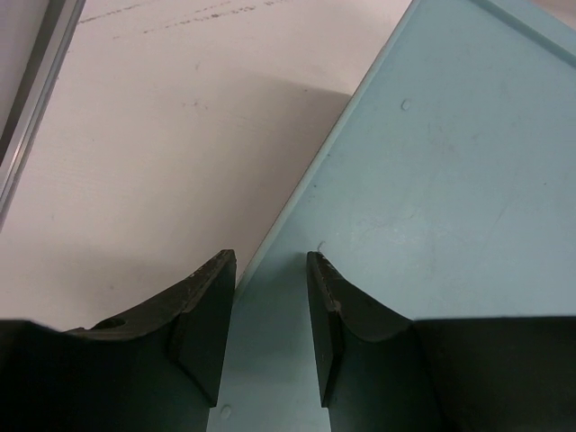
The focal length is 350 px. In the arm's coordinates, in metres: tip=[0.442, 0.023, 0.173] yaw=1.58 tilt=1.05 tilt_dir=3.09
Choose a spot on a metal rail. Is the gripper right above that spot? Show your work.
Metal rail: pixel (27, 118)
Where the gripper would land: (276, 259)
Gap right in the image ≈ -0.224 m
Gap up in the image ≈ 0.140 m
Image right, in the arm's axes = (cos(yaw), sin(yaw)) = (cos(1.58), sin(1.58)) = (-0.009, 1.000)
Image up, in the arm's axes = (-sin(yaw), cos(yaw)) = (-1.000, -0.009)
Move = gap right × image right + gap up × image up = -0.224 × (-0.009, 1.000) + 0.140 × (-1.000, -0.009) = (-0.138, -0.225) m
Target = tip + move = (0.442, 0.023) + (-0.138, -0.225) = (0.304, -0.202) m
Distance to move = √((-0.138)² + (-0.225)²) = 0.264 m
Lined up (within 0.02 m)? 0.264 ≥ 0.02, so no
